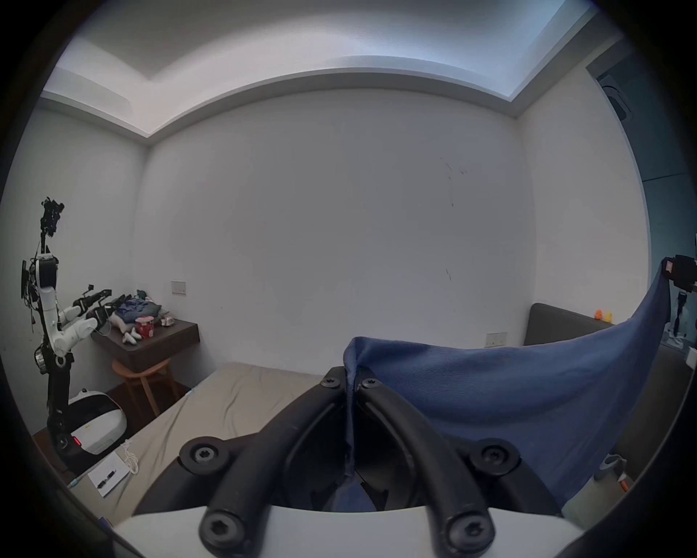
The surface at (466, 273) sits 104.0 cm from the camera.
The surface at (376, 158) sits 101.7 cm from the camera.
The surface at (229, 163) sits 107.4 cm from the camera.
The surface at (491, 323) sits 105.0 cm from the camera.
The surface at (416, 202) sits 102.7 cm from the camera.
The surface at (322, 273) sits 109.6 cm from the camera.
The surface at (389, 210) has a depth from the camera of 104.2 cm.
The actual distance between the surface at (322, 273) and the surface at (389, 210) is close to 49.0 cm.
